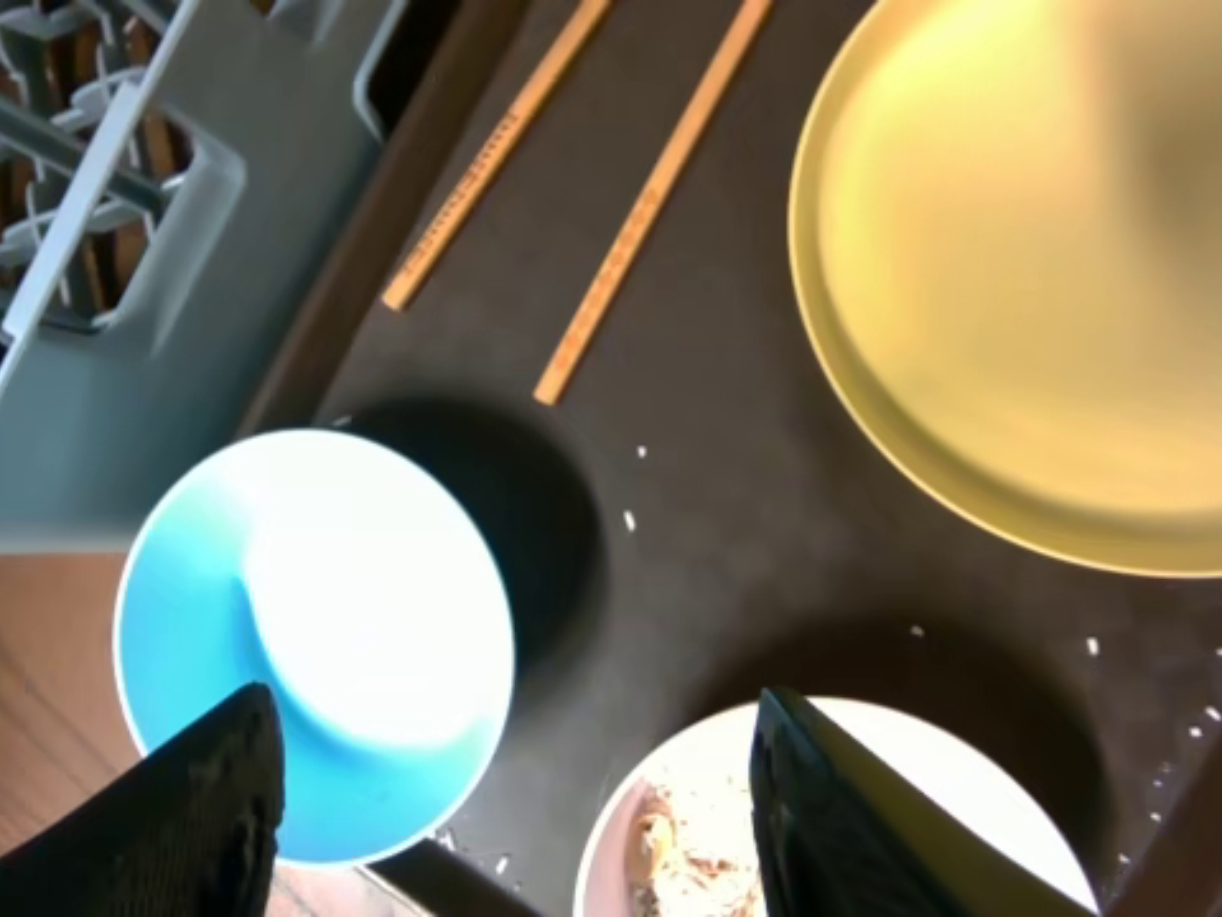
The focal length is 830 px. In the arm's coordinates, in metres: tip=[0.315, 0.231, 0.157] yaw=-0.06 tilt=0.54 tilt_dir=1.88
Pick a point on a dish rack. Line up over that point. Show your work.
Dish rack: pixel (8, 322)
Spot straight below the gripper: (619, 607)
Gap right in the image ≈ -0.134 m
Gap up in the image ≈ 0.071 m
Image right, in the arm's axes = (cos(yaw), sin(yaw)) = (cos(-0.06), sin(-0.06)) = (0.998, -0.060)
Image up, in the arm's axes = (-sin(yaw), cos(yaw)) = (0.060, 0.998)
Move = gap right · image right + gap up · image up = -0.134 · (0.998, -0.060) + 0.071 · (0.060, 0.998) = (-0.129, 0.079) m
Goal = tip + move = (0.315, 0.231) + (-0.129, 0.079) = (0.186, 0.310) m
Length of the move = √((-0.129)² + 0.079²) = 0.151 m
Lined up before moving (within 0.02 m)? 0.151 ≥ 0.02, so no
